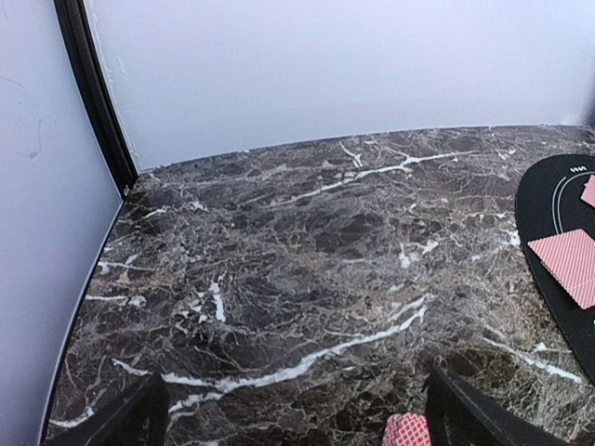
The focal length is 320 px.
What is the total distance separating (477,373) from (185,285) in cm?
22.3

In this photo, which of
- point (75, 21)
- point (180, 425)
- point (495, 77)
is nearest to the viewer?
point (180, 425)

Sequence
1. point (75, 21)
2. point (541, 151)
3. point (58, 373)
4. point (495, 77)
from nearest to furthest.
1. point (58, 373)
2. point (75, 21)
3. point (541, 151)
4. point (495, 77)

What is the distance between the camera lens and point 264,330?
20.8cm

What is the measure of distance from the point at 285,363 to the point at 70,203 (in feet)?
0.970

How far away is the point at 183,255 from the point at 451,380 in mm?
243

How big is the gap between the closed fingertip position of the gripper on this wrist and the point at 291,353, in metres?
0.104

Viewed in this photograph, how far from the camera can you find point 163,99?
0.397 m

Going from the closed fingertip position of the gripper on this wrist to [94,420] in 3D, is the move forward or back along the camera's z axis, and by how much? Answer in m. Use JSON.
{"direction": "back", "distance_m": 0.033}

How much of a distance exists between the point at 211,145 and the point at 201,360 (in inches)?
13.02

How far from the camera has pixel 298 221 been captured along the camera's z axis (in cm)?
29.3

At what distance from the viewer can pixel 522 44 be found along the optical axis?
1.196 feet

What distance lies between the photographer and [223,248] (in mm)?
276

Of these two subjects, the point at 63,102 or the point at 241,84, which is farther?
the point at 241,84

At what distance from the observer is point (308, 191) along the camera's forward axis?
0.328 m

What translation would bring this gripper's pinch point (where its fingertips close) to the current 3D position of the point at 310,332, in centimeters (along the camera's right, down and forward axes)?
(1.2, 1.8, 11.1)

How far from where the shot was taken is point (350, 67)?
39.5 centimetres

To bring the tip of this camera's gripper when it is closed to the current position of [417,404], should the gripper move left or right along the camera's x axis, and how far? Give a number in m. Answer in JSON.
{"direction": "right", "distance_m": 0.072}

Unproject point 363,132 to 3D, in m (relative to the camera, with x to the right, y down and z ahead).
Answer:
(0.111, -0.138, 0.458)

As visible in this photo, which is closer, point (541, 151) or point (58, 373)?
point (58, 373)

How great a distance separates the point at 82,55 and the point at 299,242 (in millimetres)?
365

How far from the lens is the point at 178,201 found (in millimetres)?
344

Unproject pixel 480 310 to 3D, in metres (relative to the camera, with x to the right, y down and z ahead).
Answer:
(0.137, 0.062, 0.195)

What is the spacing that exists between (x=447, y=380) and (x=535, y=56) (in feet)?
1.904

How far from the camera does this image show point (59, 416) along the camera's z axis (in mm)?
156

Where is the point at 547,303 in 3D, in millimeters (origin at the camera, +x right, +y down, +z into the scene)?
(197, 61, 183)

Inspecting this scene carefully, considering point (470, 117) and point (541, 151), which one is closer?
point (541, 151)
